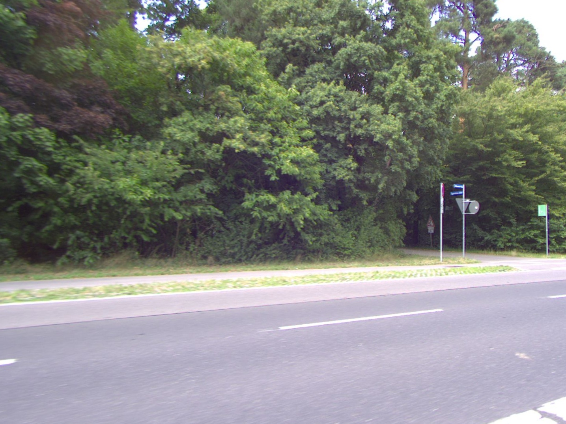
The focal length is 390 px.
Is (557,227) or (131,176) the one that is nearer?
(131,176)

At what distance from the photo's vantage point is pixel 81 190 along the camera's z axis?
11443 mm

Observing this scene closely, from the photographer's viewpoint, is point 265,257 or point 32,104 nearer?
point 32,104

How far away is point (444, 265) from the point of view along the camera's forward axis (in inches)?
529

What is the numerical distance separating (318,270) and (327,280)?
2080 mm

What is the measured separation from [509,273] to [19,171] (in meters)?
13.6

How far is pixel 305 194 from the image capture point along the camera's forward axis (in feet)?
53.0

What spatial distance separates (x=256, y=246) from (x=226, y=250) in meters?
1.42

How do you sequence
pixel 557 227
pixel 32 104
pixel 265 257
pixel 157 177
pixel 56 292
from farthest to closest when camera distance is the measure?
1. pixel 557 227
2. pixel 265 257
3. pixel 157 177
4. pixel 32 104
5. pixel 56 292

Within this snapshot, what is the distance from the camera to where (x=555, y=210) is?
23.0 m

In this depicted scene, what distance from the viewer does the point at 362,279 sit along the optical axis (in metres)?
9.25

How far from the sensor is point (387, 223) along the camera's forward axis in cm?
1931

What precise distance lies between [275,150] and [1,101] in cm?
780

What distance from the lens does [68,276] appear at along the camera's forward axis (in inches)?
406

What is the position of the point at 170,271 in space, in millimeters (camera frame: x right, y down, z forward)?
(-3315, 1692, 11642)

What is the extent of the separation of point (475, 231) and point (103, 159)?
23.2 meters

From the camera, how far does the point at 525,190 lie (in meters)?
22.5

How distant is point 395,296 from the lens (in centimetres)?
726

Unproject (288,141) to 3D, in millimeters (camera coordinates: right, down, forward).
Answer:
(207, -2491, 14341)

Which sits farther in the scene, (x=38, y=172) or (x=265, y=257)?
(x=265, y=257)

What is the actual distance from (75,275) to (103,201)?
11.0ft

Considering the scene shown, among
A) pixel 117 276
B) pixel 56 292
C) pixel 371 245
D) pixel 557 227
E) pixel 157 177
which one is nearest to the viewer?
pixel 56 292

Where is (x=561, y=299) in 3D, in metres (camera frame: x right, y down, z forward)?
(5.48, 1.65, 7.30)
